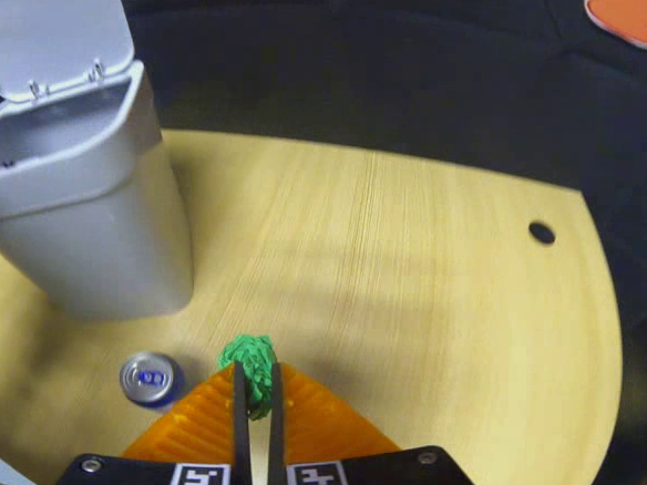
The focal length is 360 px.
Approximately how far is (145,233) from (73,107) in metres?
0.242

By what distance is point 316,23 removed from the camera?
0.448 meters

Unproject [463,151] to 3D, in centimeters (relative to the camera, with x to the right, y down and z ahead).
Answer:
(29.6, -20.3, 67.1)

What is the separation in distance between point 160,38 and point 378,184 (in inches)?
19.60

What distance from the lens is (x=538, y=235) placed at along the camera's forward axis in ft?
2.022

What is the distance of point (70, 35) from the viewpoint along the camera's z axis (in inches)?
10.82

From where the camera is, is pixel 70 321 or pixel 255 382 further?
pixel 70 321

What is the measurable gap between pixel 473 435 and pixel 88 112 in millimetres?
720

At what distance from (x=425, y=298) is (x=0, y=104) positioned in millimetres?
691

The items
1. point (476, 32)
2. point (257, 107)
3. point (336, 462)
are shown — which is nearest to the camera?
point (336, 462)

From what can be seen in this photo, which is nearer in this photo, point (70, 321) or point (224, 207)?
point (70, 321)

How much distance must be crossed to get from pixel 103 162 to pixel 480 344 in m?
0.530

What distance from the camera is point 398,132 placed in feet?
2.145

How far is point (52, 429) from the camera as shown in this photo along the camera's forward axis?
1.017 ft

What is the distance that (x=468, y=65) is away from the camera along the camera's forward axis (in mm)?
475

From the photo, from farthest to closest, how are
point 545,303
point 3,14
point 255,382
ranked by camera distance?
point 545,303 > point 3,14 > point 255,382

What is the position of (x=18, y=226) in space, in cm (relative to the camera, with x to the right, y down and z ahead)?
(-30.2, -1.5, 26.1)

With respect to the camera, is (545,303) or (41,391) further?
(545,303)

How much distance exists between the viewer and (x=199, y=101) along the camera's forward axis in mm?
623

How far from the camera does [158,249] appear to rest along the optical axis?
371 millimetres

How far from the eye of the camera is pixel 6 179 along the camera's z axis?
0.700 ft

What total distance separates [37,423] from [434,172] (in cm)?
85.4

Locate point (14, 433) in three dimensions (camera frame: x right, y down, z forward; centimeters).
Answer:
(-40.9, 33.0, 28.7)
